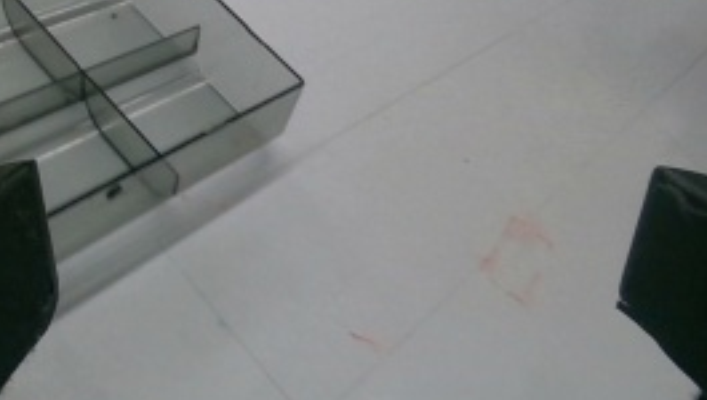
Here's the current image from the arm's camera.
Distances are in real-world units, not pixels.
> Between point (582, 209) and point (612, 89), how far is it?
11.6cm
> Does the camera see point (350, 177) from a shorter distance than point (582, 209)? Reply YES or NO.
YES
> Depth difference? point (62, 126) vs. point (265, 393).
3.2cm
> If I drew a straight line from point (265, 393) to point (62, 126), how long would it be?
13.7cm
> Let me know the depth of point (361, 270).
24.5cm
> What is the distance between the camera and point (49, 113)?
23.1cm
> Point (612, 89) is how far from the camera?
39.5cm
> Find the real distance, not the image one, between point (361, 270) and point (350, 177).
4.9cm
